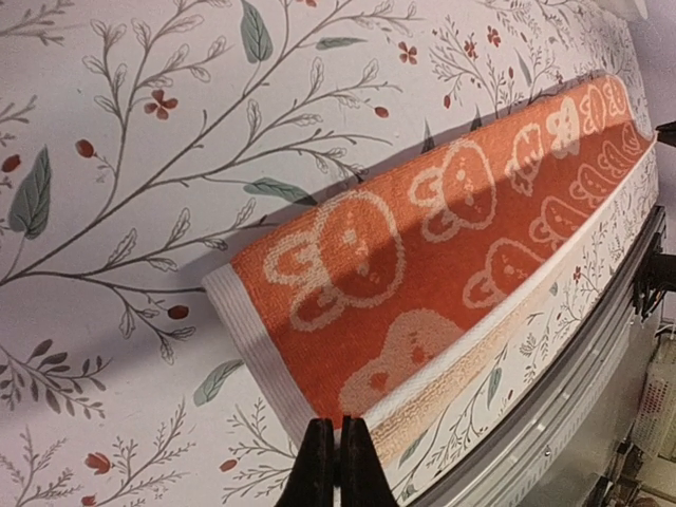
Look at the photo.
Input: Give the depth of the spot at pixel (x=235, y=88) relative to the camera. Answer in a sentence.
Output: The camera is 13.1cm from the spot at pixel (x=235, y=88).
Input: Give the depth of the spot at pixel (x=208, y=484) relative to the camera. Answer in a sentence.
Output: The camera is 13.7cm from the spot at pixel (x=208, y=484).
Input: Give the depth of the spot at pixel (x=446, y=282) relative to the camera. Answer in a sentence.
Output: The camera is 17.3cm from the spot at pixel (x=446, y=282).
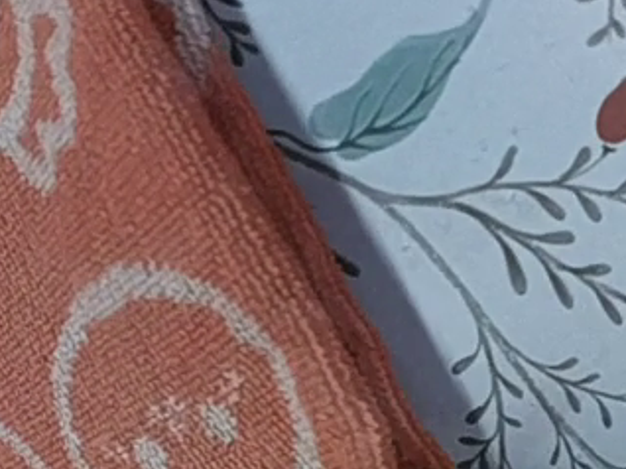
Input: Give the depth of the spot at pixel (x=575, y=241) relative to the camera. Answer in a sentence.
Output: The camera is 8.7cm from the spot at pixel (x=575, y=241).
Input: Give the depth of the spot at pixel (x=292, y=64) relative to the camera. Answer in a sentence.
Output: The camera is 9.9cm from the spot at pixel (x=292, y=64).
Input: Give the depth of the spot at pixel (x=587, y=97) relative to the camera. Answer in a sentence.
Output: The camera is 8.4cm from the spot at pixel (x=587, y=97).
